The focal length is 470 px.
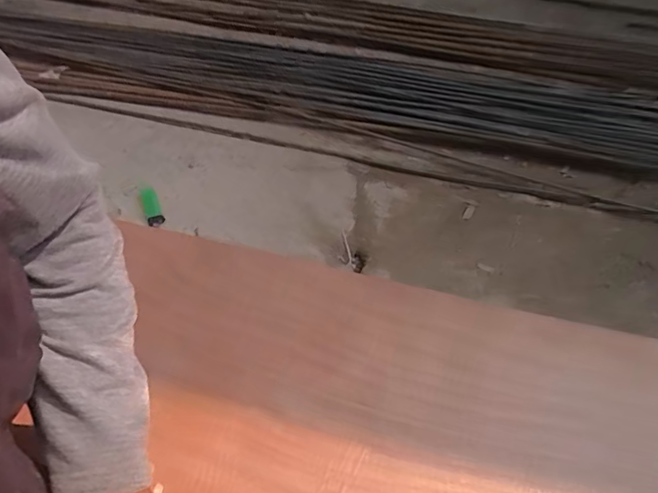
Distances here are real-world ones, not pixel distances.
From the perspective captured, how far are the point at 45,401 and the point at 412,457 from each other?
1.136 ft

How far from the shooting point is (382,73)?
964 millimetres

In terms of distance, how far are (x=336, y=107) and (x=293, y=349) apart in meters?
0.508

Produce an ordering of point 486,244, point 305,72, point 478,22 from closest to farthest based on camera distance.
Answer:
point 486,244 < point 305,72 < point 478,22

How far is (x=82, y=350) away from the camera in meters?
0.276

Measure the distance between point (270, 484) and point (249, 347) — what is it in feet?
0.527

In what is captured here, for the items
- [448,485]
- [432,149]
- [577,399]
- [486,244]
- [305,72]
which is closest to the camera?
[448,485]

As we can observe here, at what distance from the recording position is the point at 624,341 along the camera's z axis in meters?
0.620

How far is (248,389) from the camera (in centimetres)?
52.1

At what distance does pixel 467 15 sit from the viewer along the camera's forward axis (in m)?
1.312

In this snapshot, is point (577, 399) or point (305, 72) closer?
point (577, 399)

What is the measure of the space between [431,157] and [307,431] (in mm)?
546

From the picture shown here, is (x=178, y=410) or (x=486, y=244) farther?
(x=486, y=244)

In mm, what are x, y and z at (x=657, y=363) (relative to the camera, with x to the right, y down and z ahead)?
(415, 148, 598)

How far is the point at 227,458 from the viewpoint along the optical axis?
18.05 inches

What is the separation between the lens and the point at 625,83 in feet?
3.587

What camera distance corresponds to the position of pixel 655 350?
0.610 metres

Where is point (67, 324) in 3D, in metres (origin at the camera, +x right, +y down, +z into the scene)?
(-0.155, 0.046, 0.280)

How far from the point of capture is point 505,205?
80.5cm

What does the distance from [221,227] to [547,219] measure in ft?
1.752

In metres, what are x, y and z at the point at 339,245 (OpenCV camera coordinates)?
(0.015, -0.001, 0.709)

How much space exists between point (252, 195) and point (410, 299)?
0.306 metres
